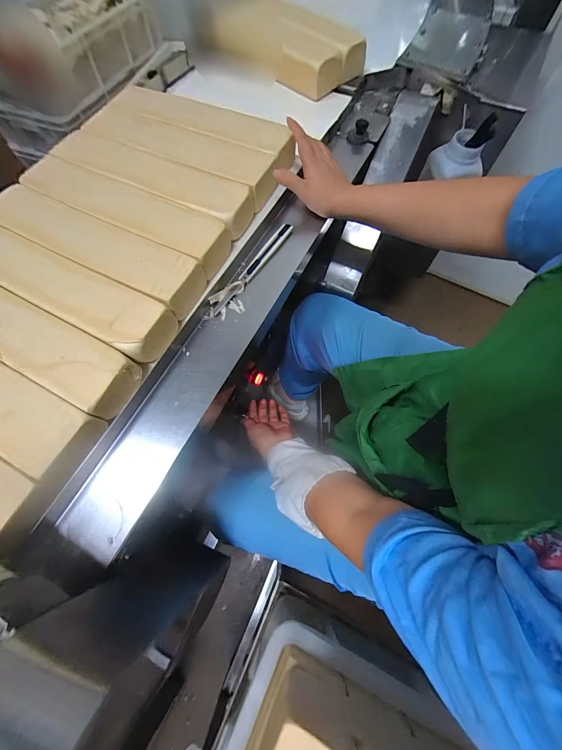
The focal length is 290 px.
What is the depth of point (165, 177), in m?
0.447
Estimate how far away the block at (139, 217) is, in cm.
45.5
